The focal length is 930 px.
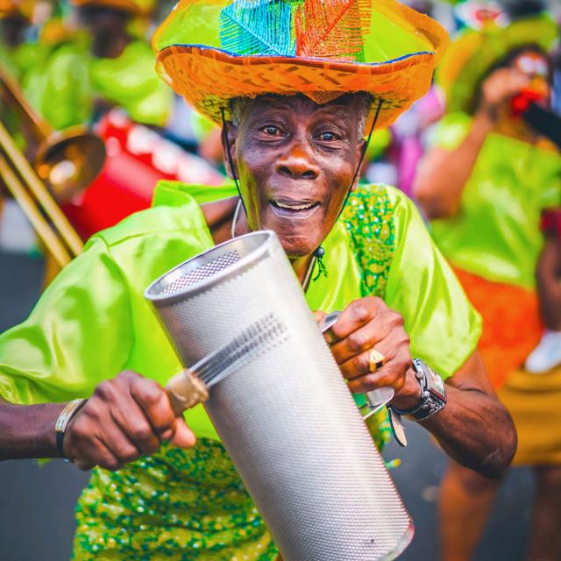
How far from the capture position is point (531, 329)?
3916 millimetres

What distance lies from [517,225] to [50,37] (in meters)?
4.55

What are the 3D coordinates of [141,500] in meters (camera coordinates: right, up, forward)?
(-0.33, -0.52, 2.19)

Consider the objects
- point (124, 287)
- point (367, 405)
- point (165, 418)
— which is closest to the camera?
point (165, 418)

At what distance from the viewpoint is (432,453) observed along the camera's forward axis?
5.21 metres

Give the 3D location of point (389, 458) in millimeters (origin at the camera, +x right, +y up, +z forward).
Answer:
(560, -911, 4758)

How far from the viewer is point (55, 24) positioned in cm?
747

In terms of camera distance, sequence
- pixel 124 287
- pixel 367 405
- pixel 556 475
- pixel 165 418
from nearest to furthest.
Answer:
pixel 165 418 < pixel 367 405 < pixel 124 287 < pixel 556 475

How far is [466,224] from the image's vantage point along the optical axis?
3998 mm

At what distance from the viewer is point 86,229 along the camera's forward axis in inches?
147

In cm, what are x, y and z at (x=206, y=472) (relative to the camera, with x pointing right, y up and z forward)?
(-17, -44, 214)

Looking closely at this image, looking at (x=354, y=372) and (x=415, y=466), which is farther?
(x=415, y=466)

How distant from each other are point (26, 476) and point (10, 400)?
3.00 meters

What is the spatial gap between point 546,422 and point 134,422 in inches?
113

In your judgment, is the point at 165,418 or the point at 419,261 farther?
the point at 419,261

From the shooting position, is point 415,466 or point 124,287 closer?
point 124,287

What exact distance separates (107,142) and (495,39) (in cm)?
182

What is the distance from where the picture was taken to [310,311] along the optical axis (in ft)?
4.55

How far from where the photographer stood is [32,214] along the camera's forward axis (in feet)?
11.1

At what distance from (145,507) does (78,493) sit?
204 centimetres

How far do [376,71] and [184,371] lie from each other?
0.76 m

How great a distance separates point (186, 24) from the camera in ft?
6.41

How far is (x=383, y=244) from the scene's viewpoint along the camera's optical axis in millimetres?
2193
